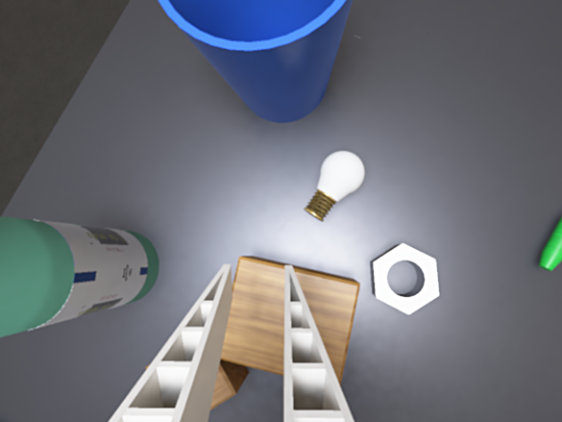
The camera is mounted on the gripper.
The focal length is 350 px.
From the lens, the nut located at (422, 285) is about 19.1 cm away.
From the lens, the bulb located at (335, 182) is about 19.4 cm away.
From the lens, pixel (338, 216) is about 21.3 cm away.
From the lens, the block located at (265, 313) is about 17.5 cm away.
